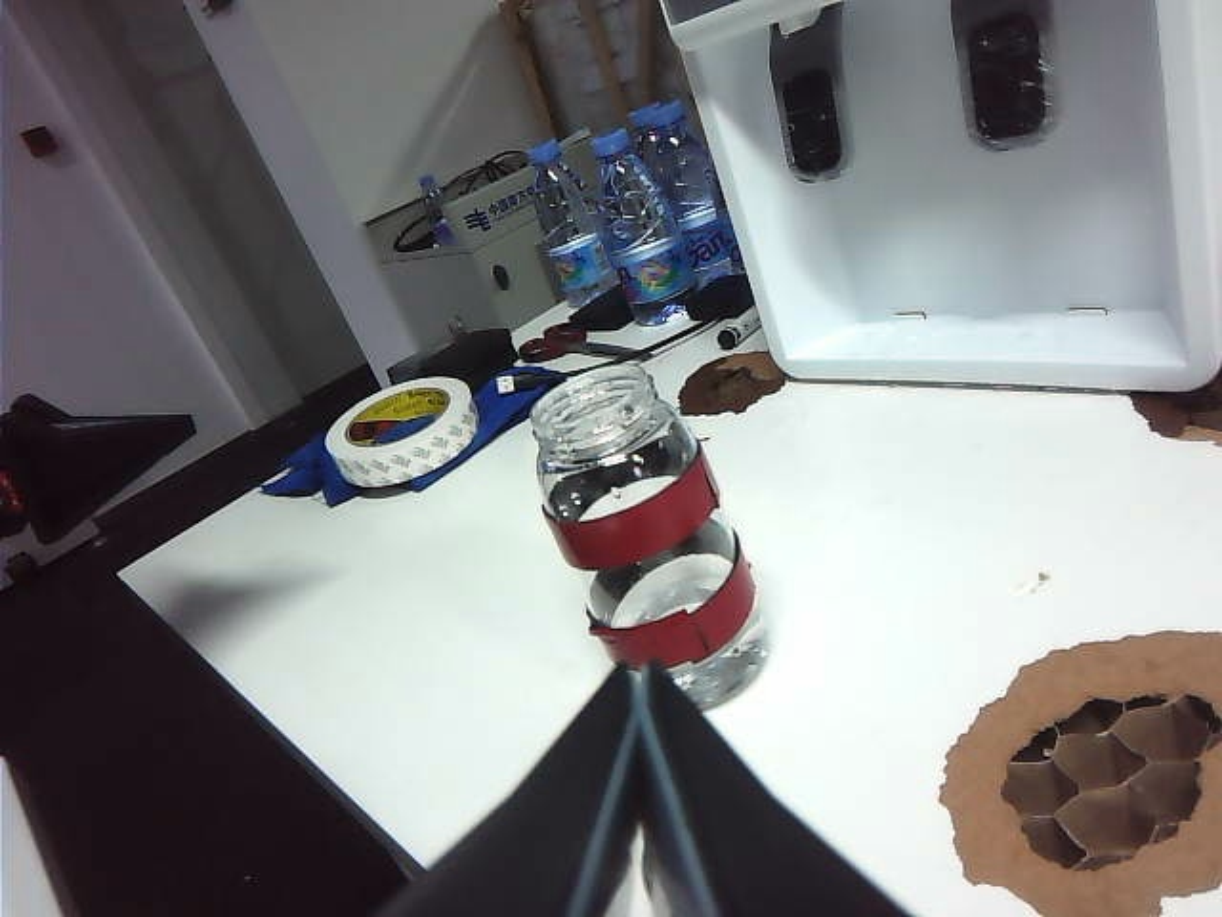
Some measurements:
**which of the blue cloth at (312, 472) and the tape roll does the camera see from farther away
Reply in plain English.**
The blue cloth is further away.

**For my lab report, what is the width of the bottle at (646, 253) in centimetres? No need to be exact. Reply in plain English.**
I'd say 6cm.

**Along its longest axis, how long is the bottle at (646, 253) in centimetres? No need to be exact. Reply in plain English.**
16cm.

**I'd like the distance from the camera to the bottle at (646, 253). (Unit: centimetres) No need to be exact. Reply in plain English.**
Somewhere near 74cm.

